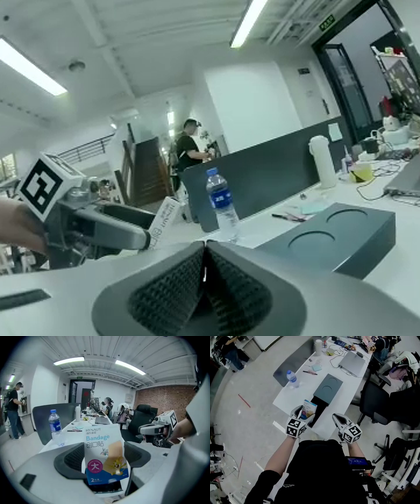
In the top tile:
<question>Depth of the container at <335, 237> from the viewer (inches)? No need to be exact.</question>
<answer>Approximately 10 inches</answer>
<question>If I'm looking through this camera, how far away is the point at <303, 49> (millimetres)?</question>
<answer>Approximately 2908 millimetres</answer>
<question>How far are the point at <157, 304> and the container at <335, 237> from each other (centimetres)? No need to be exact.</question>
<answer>Approximately 30 centimetres</answer>
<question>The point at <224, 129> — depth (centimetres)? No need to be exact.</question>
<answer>Approximately 256 centimetres</answer>
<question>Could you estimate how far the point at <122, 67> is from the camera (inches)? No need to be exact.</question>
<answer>Approximately 89 inches</answer>
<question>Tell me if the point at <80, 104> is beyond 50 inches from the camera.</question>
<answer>Yep</answer>
